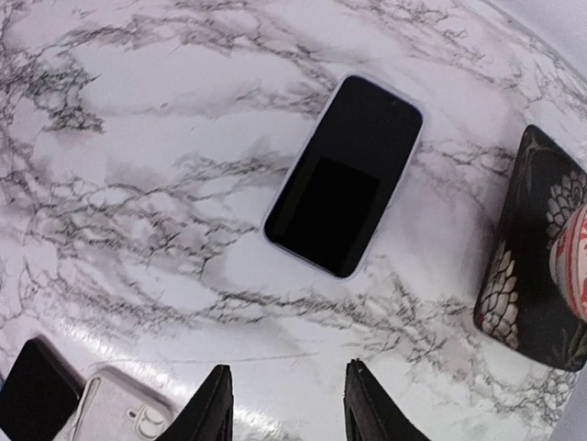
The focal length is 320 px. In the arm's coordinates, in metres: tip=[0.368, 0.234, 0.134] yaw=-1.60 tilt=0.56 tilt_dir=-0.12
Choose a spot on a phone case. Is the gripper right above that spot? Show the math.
Phone case: at (115, 411)
Going straight down, the gripper lands at: (278, 310)
Error right in the image ≈ -0.137 m
Error up in the image ≈ -0.093 m
Image right, in the arm's axes = (cos(yaw), sin(yaw)) = (cos(-1.60), sin(-1.60)) = (-0.029, -1.000)
Image up, in the arm's axes = (-sin(yaw), cos(yaw)) = (1.000, -0.029)
Move = error right × image right + error up × image up = -0.137 × (-0.029, -1.000) + (-0.093) × (1.000, -0.029) = (-0.089, 0.140) m
Target = tip + move = (0.368, 0.234) + (-0.089, 0.140) = (0.279, 0.374) m
Distance to move = √((-0.089)² + 0.140²) = 0.166 m
Lined up (within 0.02 m)? 0.166 ≥ 0.02, so no
